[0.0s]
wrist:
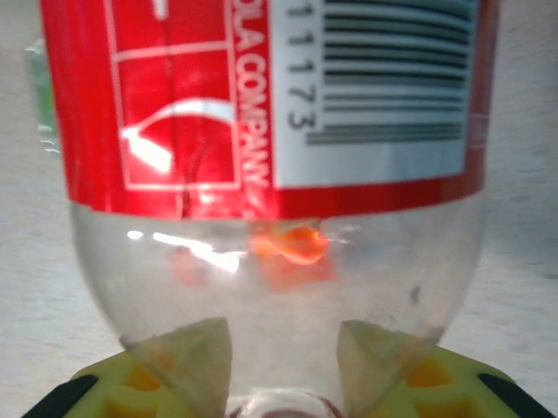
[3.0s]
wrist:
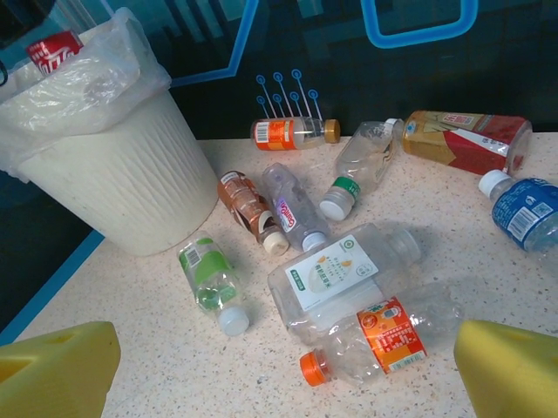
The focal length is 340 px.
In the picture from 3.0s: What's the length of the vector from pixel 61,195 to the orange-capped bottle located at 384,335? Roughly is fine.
0.46 metres
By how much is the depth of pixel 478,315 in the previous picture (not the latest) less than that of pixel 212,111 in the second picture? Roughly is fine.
0.53 metres
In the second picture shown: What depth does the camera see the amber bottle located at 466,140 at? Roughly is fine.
0.41 metres
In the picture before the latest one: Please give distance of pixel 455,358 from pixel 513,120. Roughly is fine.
0.20 metres
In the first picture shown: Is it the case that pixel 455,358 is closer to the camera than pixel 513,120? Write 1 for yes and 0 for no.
1
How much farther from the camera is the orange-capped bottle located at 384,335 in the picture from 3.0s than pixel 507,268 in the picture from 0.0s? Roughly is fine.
0.10 metres
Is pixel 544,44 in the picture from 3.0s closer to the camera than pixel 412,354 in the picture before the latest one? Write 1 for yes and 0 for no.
0
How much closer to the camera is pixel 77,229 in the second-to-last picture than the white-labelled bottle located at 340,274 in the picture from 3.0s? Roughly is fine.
0.06 metres
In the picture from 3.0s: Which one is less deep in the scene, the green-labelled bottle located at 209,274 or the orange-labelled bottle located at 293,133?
The green-labelled bottle
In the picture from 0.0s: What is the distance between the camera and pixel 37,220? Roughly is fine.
0.32 metres
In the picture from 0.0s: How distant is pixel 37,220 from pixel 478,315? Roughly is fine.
0.37 metres
